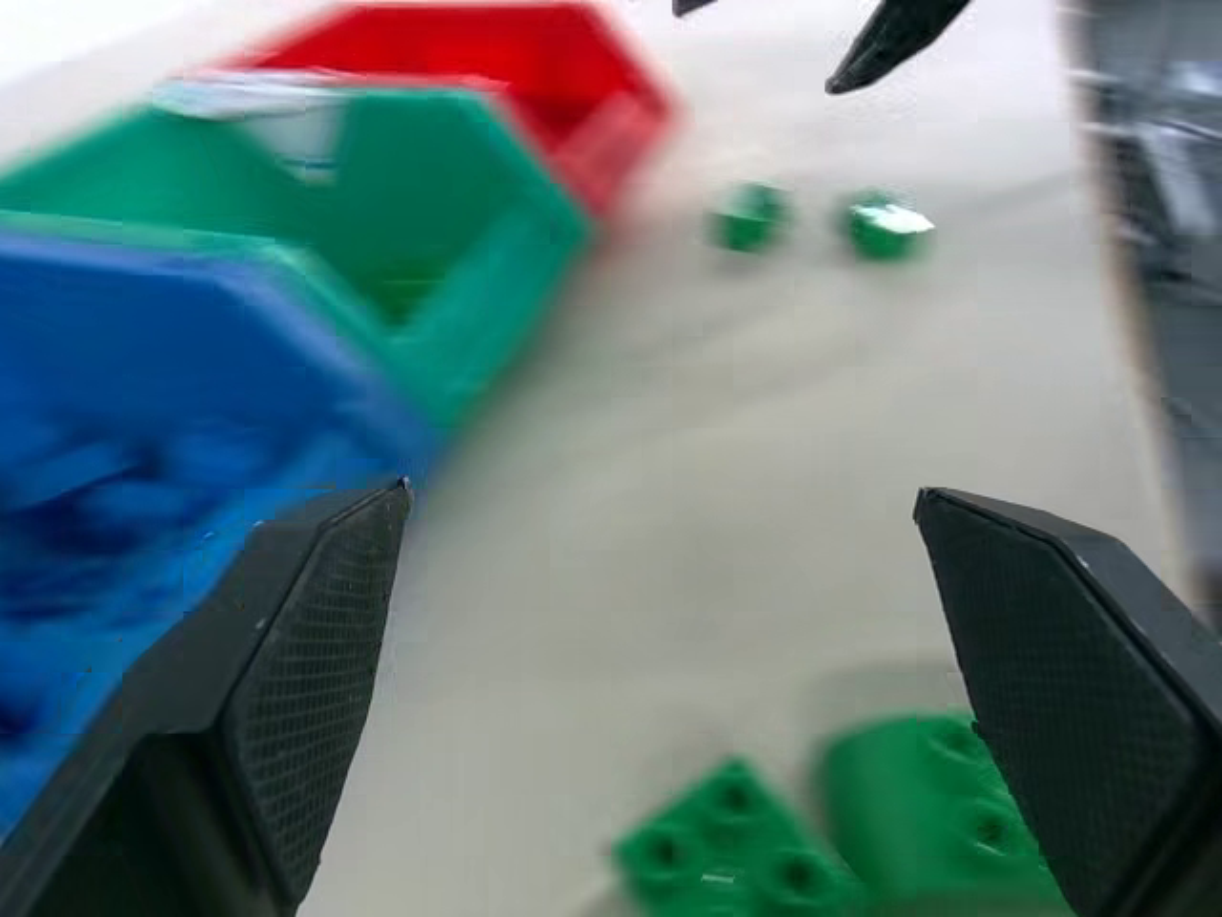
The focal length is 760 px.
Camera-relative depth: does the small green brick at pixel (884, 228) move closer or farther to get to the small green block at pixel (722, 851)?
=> closer
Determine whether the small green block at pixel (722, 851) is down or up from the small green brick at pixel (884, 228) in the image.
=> down
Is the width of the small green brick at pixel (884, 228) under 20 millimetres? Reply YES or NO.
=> NO
